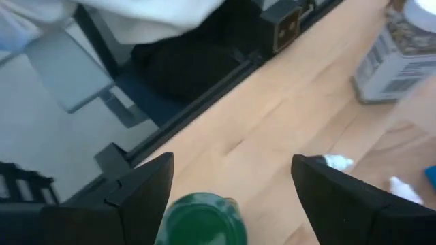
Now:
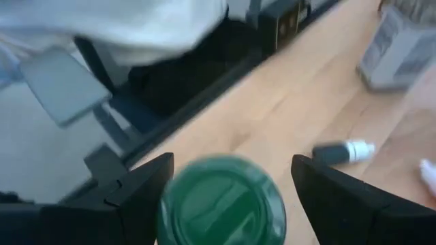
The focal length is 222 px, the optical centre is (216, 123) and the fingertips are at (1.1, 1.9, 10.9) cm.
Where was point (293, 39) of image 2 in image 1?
[295, 39]
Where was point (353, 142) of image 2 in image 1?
[334, 156]
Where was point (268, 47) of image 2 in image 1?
[267, 51]
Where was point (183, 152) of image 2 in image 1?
[183, 154]
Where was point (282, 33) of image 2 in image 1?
[282, 36]
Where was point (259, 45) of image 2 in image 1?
[259, 47]
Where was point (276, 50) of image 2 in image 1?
[276, 53]
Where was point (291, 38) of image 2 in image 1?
[292, 39]
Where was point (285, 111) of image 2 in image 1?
[278, 117]
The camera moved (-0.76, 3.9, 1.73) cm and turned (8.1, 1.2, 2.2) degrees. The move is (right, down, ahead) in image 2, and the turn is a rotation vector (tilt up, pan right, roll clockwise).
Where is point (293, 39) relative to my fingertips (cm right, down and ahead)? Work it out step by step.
Same point in image 1: (295, 39)
Lens distortion: small
Without the rotation = (295, 39) rotated by (-8.1, -1.2, -2.2) degrees = (284, 71)
Shift in y = 71 − 39 = 32 px
Pixels from centre = 71 − 123 = -52 px
Depth = (focal length × move down − pixels from centre × move ahead) ÷ shift = (222 × 3.9 − (-52) × 1.73) ÷ 32 = (865.8 − (-89.96)) ÷ 32 = 955.76 ÷ 32 = 29.9 cm
Right of the camera ≈ 10.5 cm
Down from the camera ≈ -11.4 cm
Offset = (right, down, depth) − fingertips = (10.5, -11.4, 29.9) − (1.1, 1.9, 10.9) = (9.4, -13.3, 19.0) cm
Between the fingers? no
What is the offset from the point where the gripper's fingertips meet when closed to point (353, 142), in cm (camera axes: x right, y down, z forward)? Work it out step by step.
Same point in image 1: (334, 156)
Lens distortion: small
Without the rotation = (334, 156) rotated by (-8.1, -1.2, -2.2) degrees = (333, 184)
Shift in y = 184 − 142 = 42 px
Pixels from centre = 184 − 123 = 61 px
Depth = (focal length × move down − pixels from centre × move ahead) ÷ shift = (222 × 3.9 − 61 × 1.73) ÷ 42 = (865.8 − 105.53) ÷ 42 = 760.27 ÷ 42 = 18.1 cm
Right of the camera = (x − centre x) × depth ÷ focal length = (353 − 216) × 18.1 ÷ 222 = 11.2 cm
Down from the camera = (y − centre y) × depth ÷ focal length = (142 − 123) × 18.1 ÷ 222 = 1.5 cm
Offset = (right, down, depth) − fingertips = (11.2, 1.5, 18.1) − (1.1, 1.9, 10.9) = (10.1, -0.4, 7.2) cm
Between the fingers? no
